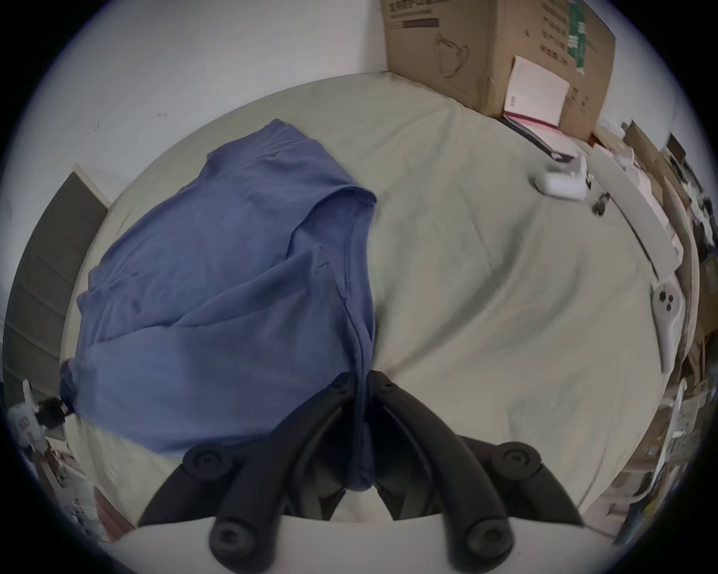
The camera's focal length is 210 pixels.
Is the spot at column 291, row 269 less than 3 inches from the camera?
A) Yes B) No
B
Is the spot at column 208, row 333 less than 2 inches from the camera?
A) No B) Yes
A
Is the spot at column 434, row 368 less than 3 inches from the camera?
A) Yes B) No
B
